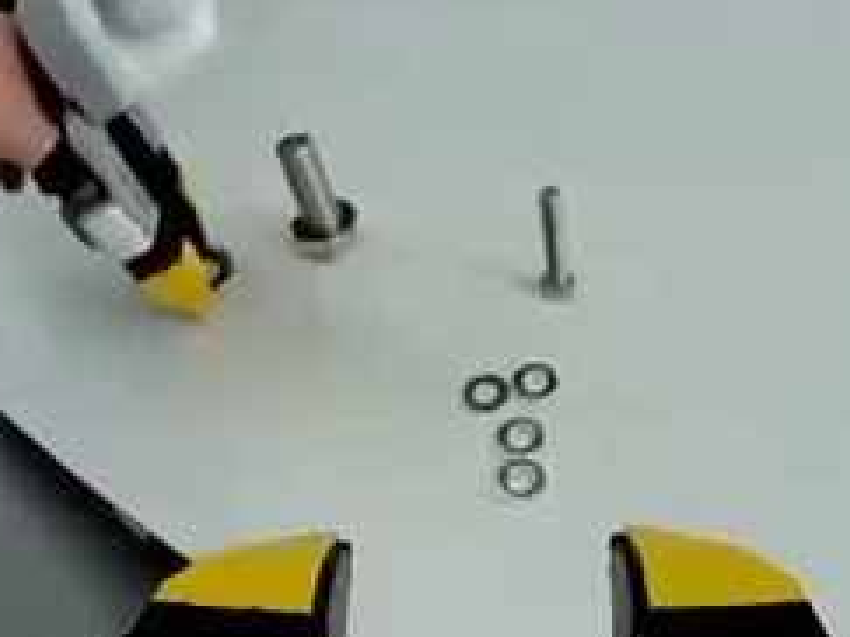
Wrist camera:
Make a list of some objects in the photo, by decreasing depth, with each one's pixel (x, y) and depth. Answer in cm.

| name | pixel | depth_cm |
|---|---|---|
| silver metal bolt | [323, 222] | 37.7 |
| silver metal bolt | [554, 267] | 33.4 |

